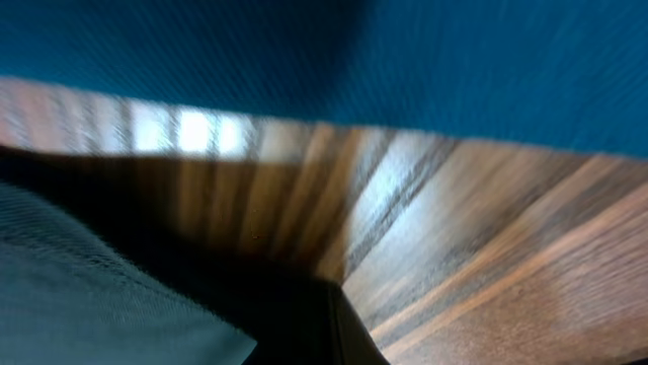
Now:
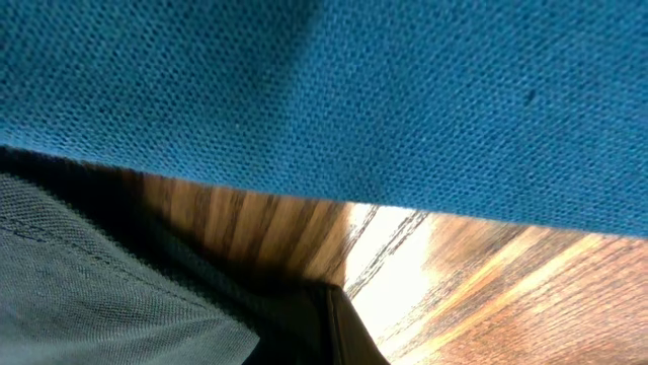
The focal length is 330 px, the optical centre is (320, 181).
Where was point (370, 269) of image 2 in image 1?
[380, 225]
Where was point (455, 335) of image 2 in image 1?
[479, 301]
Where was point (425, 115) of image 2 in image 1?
out of view
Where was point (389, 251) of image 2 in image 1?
[403, 202]
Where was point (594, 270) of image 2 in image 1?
out of view
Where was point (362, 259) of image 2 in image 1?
[371, 212]
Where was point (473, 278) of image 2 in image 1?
[505, 233]
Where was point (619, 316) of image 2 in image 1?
out of view
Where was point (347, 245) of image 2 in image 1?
[352, 195]
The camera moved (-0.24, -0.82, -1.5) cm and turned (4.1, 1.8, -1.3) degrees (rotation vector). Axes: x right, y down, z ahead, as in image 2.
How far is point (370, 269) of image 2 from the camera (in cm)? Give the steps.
Same point in image 1: (380, 225)
Lens distortion: small
With the camera's turn undone = (380, 225) rotated by (-4.1, -1.8, 1.3) degrees = (369, 250)
Disparity in y = 250 − 269 = -19 px
Pixels from centre = 250 − 181 = 69 px
Depth = (focal length × move down − pixels from centre × move ahead) / disparity = (330 × (-0.82) − 69 × (-1.5)) / (-19) = (-270.6 − (-103.5)) / (-19) = -167.1 / (-19) = 8.8 cm
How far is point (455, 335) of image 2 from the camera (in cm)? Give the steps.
Same point in image 1: (479, 301)
Lens distortion: small
With the camera's turn undone = (479, 301) rotated by (-4.1, -1.8, 1.3) degrees = (468, 330)
Disparity in x = 468 − 455 = 13 px
Pixels from centre = 468 − 320 = 148 px
Depth = (focal length × move right − pixels from centre × move ahead) / disparity = (330 × (-0.24) − 148 × (-1.5)) / 13 = (-79.2 − (-222)) / 13 = 142.8 / 13 = 11.0 cm
